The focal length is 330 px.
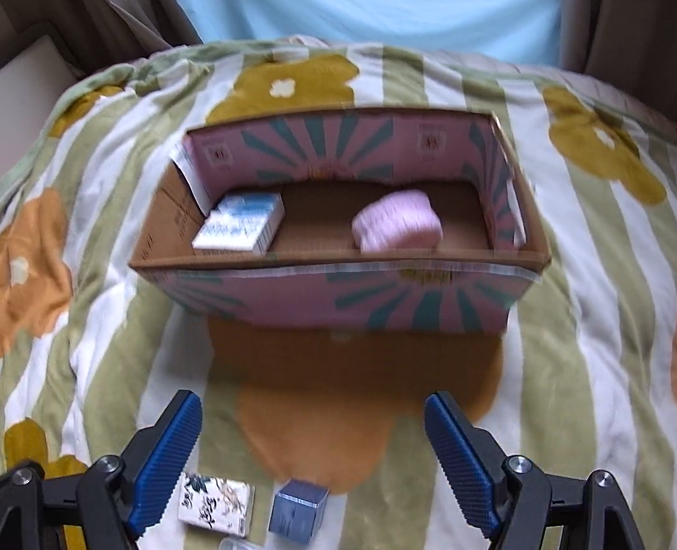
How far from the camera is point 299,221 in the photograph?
337 mm

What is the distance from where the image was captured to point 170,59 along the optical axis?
0.56 m

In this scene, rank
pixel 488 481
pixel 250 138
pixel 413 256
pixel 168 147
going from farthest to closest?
pixel 168 147 → pixel 250 138 → pixel 413 256 → pixel 488 481

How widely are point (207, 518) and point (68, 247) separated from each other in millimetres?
416

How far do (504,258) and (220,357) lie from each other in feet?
0.81

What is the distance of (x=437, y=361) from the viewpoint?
0.837ft

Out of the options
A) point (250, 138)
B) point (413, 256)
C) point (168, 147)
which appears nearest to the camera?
point (413, 256)

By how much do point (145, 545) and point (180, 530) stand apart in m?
0.05

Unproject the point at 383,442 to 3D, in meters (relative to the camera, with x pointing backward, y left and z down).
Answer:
(-0.230, -0.037, 0.127)

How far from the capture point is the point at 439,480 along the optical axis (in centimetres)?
20.7

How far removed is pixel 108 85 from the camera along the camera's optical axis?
0.48 metres

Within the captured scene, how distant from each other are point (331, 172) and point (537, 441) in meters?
0.32

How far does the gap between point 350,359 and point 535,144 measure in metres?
0.40

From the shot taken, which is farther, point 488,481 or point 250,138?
point 250,138

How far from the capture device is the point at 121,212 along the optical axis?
1.215 feet

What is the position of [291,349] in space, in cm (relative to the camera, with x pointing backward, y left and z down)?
(-27.8, 4.0, 6.4)

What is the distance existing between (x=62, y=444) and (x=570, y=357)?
547mm

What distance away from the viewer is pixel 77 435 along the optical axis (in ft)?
0.82

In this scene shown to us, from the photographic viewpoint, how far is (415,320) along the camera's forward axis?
255 millimetres

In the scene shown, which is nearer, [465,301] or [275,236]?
[465,301]

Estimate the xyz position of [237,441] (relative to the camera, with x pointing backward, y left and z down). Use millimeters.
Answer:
(-243, 84, 139)

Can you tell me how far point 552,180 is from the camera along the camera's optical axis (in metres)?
0.35

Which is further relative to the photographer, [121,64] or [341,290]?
[121,64]
